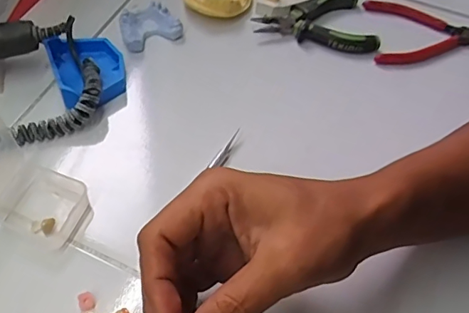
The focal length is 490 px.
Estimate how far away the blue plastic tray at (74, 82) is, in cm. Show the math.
Endpoints: (51, 69), (125, 69)
Actual size: about 6.7 cm
Size in the image = 125 - 51 = 74 px
Distance from the camera = focal length * actual size / size in the image = 490 * 6.7 / 74 = 44.4 cm
